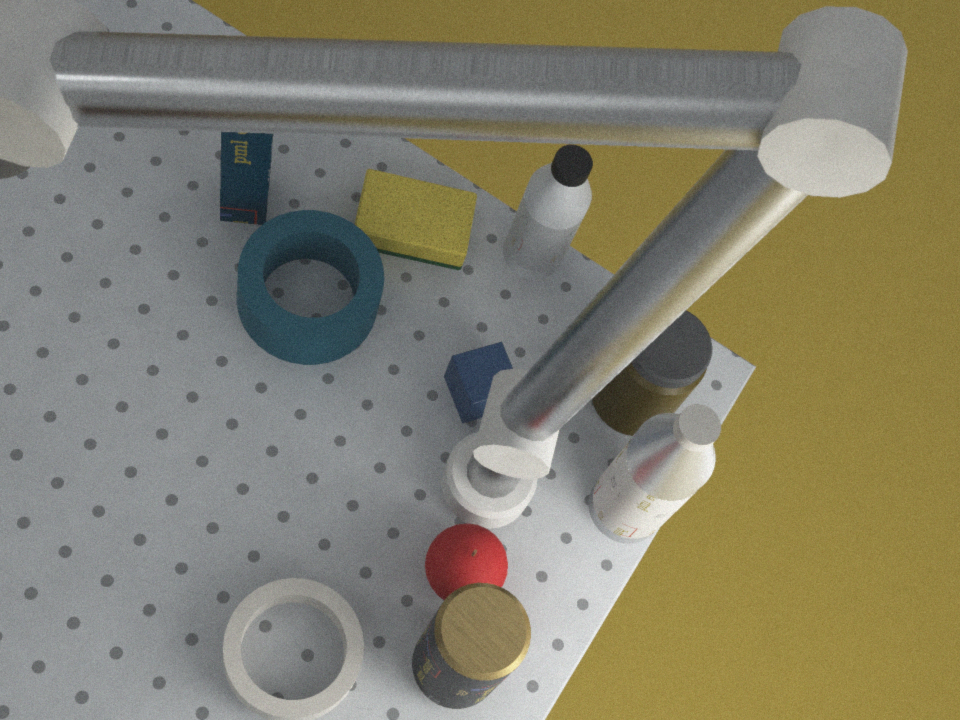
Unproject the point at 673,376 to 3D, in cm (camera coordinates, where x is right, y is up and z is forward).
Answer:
(14.4, -1.2, 103.5)

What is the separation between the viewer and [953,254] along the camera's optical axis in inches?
82.00

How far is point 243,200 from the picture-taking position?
3.665ft

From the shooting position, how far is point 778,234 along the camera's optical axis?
204.1 centimetres

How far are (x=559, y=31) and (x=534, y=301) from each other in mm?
1051

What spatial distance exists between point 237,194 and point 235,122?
1.701ft

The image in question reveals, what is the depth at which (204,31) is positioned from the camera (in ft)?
4.002

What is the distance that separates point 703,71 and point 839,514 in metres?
1.401

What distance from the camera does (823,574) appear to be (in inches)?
72.41

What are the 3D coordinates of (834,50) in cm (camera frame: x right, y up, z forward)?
(14.6, 12.7, 56.9)

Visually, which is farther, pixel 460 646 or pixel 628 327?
pixel 460 646

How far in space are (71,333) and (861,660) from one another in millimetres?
1159

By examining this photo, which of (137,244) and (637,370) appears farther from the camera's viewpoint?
(137,244)

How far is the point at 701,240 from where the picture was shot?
67.4 cm

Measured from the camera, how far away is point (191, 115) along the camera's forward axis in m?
0.597

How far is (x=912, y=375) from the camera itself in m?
1.986

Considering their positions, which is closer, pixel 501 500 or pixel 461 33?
pixel 501 500
